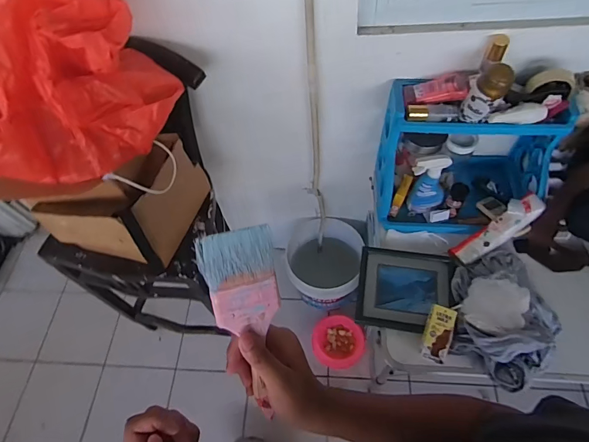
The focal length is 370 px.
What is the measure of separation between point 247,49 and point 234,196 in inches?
22.45

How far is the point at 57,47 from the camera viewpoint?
1.935ft

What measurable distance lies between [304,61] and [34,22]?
554mm

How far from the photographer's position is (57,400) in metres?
1.567

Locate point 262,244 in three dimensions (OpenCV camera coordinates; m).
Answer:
(-0.029, 0.021, 0.337)

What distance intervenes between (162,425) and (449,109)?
2.693 ft

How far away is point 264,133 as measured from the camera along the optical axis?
116.3 centimetres

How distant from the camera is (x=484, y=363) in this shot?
83.0cm

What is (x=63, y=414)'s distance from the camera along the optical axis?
1.541 metres

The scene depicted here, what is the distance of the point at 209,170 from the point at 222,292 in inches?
40.18

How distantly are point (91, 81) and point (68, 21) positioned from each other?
101mm

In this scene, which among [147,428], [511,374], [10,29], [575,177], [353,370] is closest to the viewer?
[147,428]

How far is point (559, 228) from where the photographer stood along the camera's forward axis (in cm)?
95.0

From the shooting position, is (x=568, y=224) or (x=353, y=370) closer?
(x=568, y=224)

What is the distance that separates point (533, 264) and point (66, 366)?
1.822 metres

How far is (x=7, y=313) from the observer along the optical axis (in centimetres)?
176.9

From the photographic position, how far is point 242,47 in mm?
921

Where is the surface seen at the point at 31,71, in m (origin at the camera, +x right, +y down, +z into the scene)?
(-0.434, -0.246, 0.618)

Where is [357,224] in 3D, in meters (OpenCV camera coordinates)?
(0.247, 0.012, 1.467)

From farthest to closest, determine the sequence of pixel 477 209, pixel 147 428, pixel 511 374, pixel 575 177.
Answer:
pixel 477 209
pixel 575 177
pixel 511 374
pixel 147 428

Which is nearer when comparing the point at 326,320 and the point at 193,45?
the point at 193,45

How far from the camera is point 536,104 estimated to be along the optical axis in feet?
2.699

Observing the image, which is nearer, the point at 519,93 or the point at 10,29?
the point at 10,29
